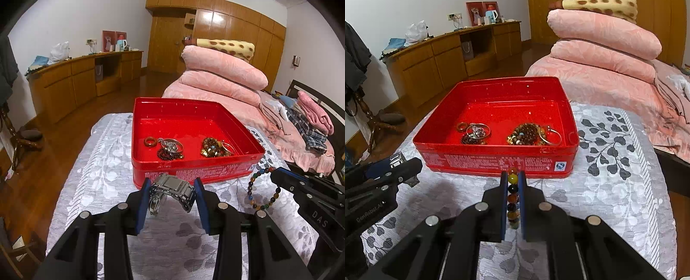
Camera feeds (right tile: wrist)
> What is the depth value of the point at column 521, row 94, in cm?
That's 38.1 cm.
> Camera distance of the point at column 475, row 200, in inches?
I'd say 8.2 in.
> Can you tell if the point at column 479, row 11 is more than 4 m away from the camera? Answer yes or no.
no
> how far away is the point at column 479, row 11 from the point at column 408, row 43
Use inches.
I get 57.1 in.
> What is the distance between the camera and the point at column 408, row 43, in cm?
About 108.9 cm from the camera.
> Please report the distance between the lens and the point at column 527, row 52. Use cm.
Close to 262.9 cm.
